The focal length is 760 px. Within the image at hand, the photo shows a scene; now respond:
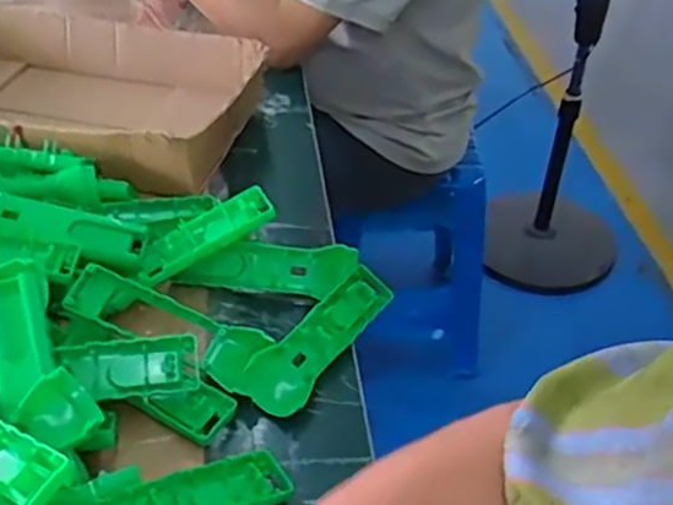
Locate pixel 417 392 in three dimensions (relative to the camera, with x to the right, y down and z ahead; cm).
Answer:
(16.8, 29.0, 156.8)

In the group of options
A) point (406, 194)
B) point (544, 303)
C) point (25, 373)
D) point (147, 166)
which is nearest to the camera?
point (25, 373)

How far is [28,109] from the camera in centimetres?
91.3

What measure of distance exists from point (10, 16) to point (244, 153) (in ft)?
1.129

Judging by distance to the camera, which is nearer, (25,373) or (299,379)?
(25,373)

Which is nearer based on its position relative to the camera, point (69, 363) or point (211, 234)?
point (69, 363)

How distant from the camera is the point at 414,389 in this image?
156.7 cm

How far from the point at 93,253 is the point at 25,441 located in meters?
0.233

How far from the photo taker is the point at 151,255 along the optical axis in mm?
642

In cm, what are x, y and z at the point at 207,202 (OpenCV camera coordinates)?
(-12.3, -4.7, 72.7)

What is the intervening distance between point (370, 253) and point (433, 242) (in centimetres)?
14.7

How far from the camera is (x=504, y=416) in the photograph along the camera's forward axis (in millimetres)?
398

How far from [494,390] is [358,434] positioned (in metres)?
1.103

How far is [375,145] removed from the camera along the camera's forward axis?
1.182m

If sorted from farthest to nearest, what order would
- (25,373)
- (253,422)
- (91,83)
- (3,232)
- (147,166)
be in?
(91,83)
(147,166)
(3,232)
(253,422)
(25,373)

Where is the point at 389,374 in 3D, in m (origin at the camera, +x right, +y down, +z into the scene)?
(0.108, 0.250, 1.554)

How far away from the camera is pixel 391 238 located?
1.734 metres

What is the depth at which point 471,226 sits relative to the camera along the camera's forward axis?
1.425m

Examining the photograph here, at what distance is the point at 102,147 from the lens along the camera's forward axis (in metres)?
0.732

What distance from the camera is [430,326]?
155.9 centimetres

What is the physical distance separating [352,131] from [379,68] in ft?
0.385

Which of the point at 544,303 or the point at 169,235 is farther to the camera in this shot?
the point at 544,303

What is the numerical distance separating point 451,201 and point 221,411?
84.2cm
